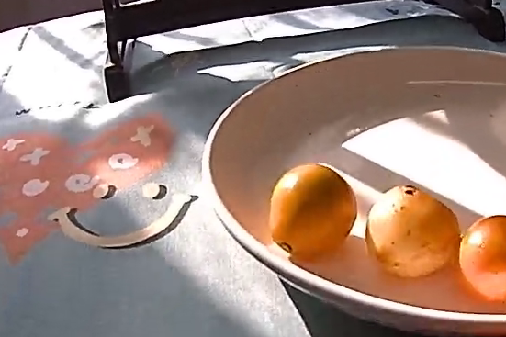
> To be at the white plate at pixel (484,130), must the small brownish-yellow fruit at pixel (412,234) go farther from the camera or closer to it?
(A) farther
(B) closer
A
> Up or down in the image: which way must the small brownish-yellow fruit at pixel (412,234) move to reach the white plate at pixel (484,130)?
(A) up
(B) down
A
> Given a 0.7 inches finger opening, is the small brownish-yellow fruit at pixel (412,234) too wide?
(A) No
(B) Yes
B
